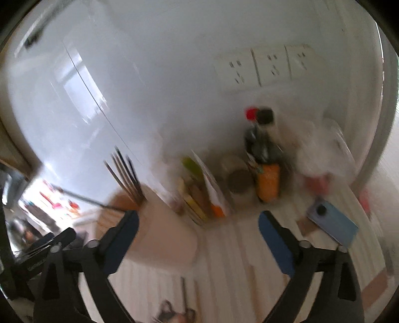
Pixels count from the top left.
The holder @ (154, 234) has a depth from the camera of 22.2 cm.
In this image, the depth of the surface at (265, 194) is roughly 32.7 cm.
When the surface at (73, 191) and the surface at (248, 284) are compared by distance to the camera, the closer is the surface at (248, 284).
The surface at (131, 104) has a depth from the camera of 28.5 cm.
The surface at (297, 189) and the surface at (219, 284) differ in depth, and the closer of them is the surface at (219, 284).
